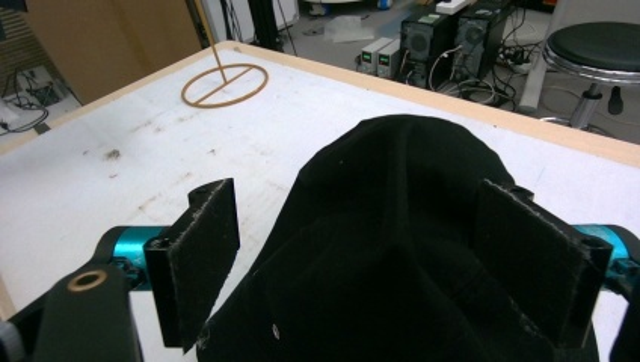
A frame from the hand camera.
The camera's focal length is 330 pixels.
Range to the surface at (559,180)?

Approximately 13.8 in

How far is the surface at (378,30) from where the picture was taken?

Approximately 96.3 in

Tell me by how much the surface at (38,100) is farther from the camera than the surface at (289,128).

Approximately 56.4 in

